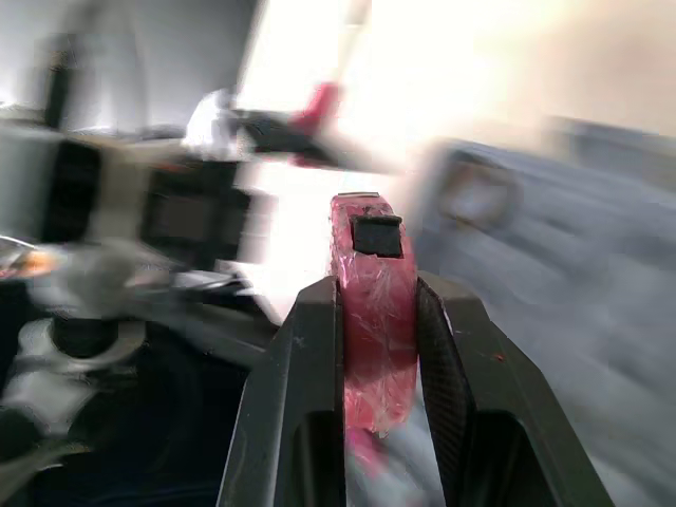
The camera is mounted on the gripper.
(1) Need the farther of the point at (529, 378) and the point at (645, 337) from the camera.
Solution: point at (645, 337)
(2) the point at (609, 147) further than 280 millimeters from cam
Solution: No.
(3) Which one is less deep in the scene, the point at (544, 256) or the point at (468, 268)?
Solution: point at (544, 256)
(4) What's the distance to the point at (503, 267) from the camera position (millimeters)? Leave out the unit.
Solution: 214
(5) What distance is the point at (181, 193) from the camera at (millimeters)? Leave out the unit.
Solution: 183
